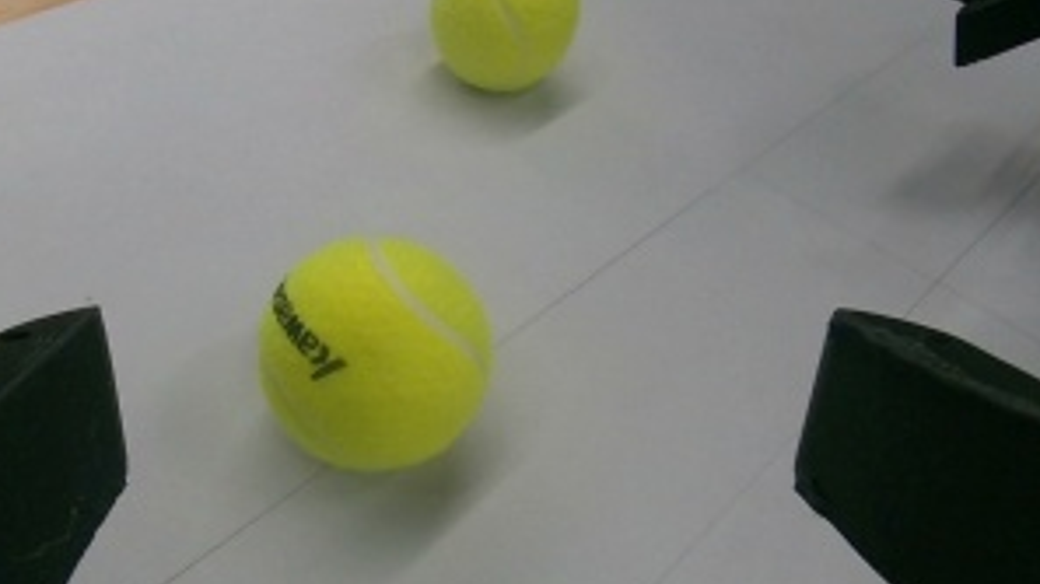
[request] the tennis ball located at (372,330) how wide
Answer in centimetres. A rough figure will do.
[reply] ~6 centimetres
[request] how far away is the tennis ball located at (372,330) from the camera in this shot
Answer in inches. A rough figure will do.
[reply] ~7 inches
